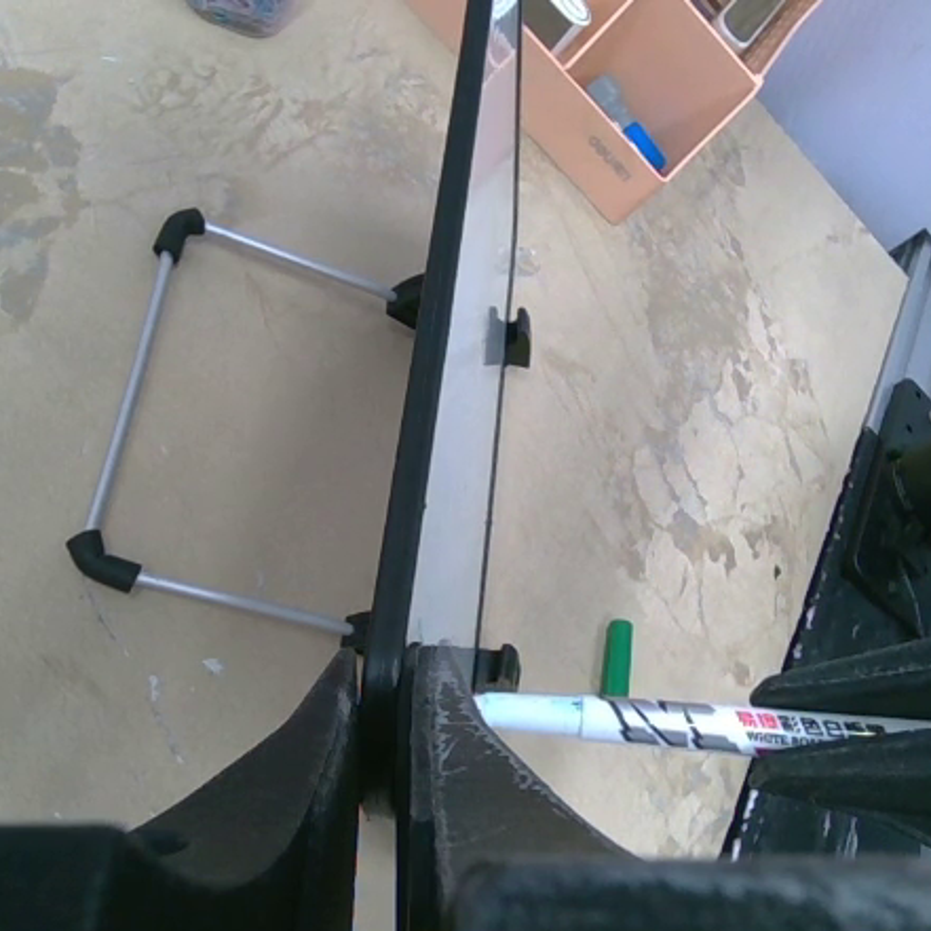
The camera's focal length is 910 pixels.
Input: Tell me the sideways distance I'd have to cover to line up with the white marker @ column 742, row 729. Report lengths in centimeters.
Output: I'd say 7 cm right.
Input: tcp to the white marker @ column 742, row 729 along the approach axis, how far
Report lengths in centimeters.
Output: Approximately 1 cm.
